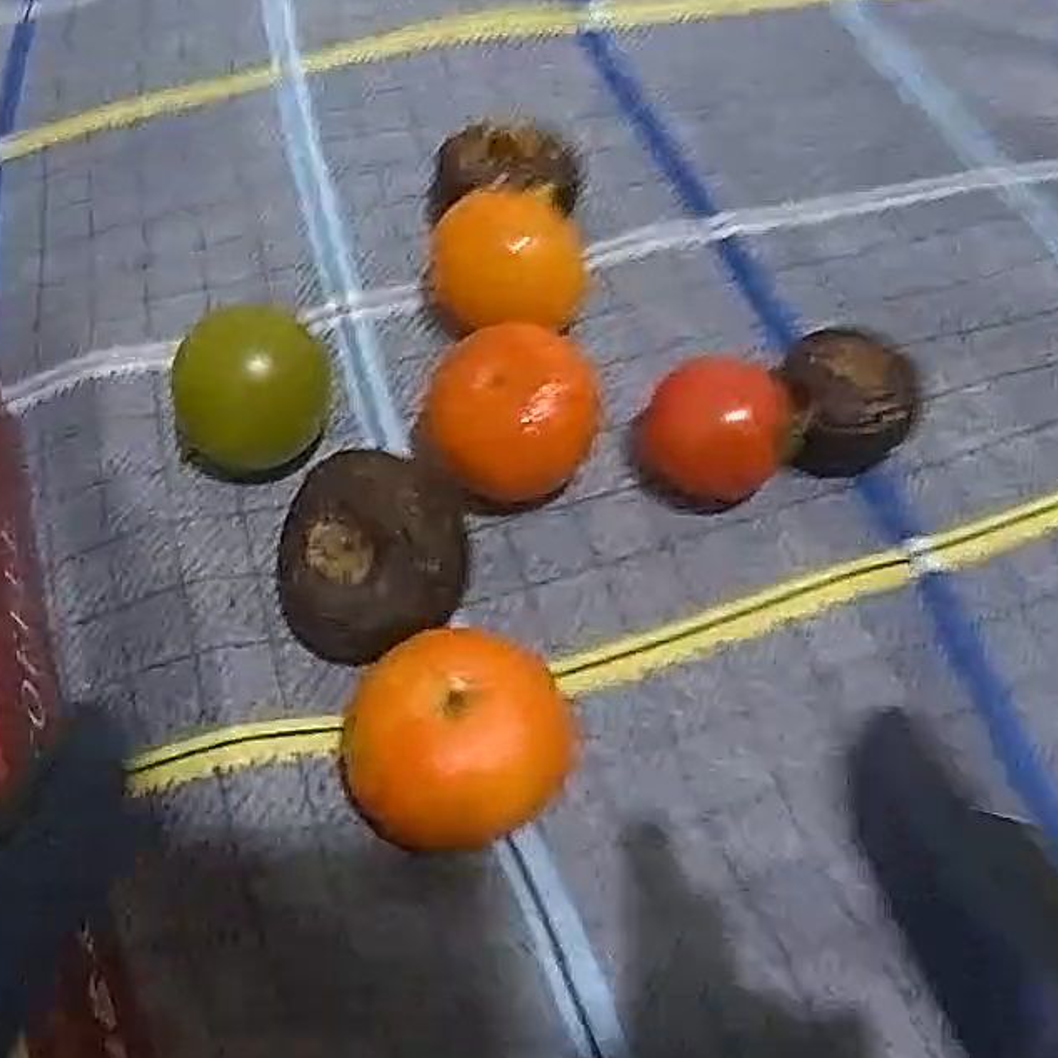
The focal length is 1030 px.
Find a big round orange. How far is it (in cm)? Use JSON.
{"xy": [459, 736], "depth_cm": 16.5}
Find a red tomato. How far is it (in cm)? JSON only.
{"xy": [710, 436], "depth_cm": 20.8}
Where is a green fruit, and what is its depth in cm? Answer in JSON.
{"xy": [254, 382], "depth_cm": 21.3}
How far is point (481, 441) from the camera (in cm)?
20.9
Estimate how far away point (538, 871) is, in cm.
17.8
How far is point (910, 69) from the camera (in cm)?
32.2
